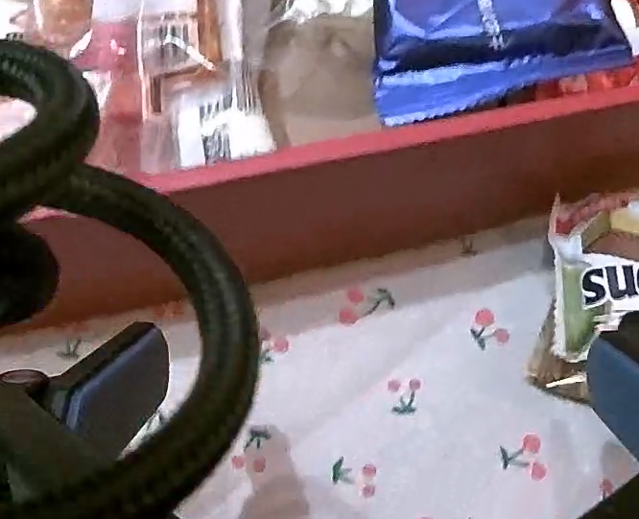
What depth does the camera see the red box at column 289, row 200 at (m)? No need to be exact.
0.18 m

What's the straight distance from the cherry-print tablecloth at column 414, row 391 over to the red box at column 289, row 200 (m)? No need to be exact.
0.07 m

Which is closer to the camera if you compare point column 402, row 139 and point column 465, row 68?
point column 402, row 139

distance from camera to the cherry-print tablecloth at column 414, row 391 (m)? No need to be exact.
0.21 m

